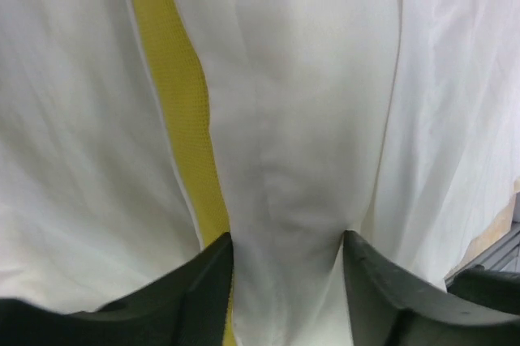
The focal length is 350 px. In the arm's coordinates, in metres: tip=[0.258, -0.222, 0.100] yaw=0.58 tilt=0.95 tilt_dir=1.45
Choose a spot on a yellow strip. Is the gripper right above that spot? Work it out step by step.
Yellow strip: pixel (181, 121)
Going straight down, the gripper lands at: (289, 239)
Gap right in the image ~ -0.033 m
Gap up in the image ~ 0.049 m
Image right, in the arm's axes = (cos(yaw), sin(yaw)) = (cos(0.58), sin(0.58)) = (0.836, 0.548)
Image up, in the arm's axes = (-sin(yaw), cos(yaw)) = (-0.548, 0.836)
Move = gap right * image right + gap up * image up = -0.033 * (0.836, 0.548) + 0.049 * (-0.548, 0.836) = (-0.054, 0.023) m
New position = tip + move = (0.258, -0.222) + (-0.054, 0.023) = (0.204, -0.199) m
Distance to move = sqrt((-0.054)**2 + 0.023**2) = 0.059 m
Lined up (within 0.02 m)? 0.059 >= 0.02, so no
